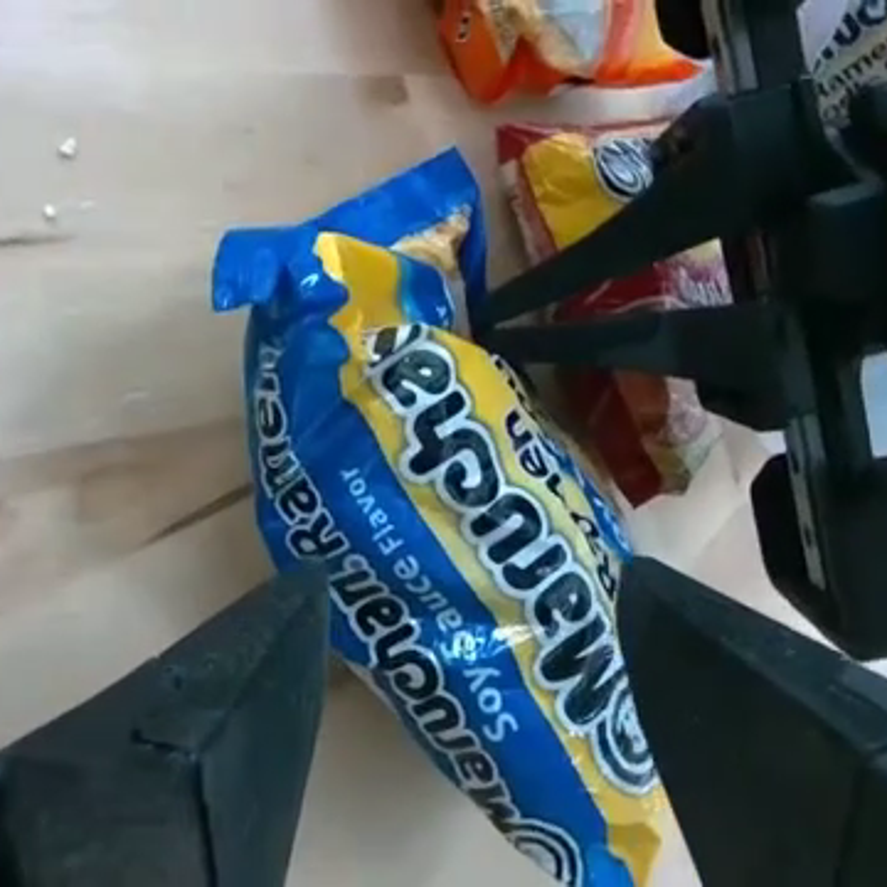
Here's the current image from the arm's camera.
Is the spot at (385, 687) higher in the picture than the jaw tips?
No.

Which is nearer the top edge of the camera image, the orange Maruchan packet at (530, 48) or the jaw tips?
The orange Maruchan packet at (530, 48) is nearer the top of the camera image than the jaw tips.

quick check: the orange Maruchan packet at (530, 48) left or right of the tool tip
Looks like right.

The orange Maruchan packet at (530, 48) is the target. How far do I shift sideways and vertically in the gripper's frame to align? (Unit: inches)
To line the gripper up with the orange Maruchan packet at (530, 48) in its own frame, it should move 1.0 inches to the right and 3.4 inches up.

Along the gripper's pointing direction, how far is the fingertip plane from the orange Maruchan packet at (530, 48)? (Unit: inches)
The orange Maruchan packet at (530, 48) is 6.0 inches ahead.

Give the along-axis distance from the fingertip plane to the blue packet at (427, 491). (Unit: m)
I'd say 0.023 metres.

